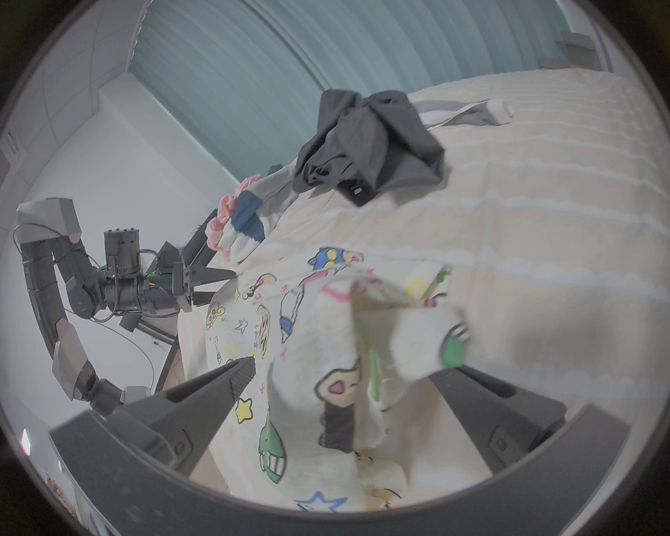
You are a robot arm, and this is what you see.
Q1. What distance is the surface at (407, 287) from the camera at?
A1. 13.9 centimeters or so.

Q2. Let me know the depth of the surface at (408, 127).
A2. It's roughly 16.2 centimeters from the lens.

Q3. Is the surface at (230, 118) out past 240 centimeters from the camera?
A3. No

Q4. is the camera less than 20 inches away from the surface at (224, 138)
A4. No

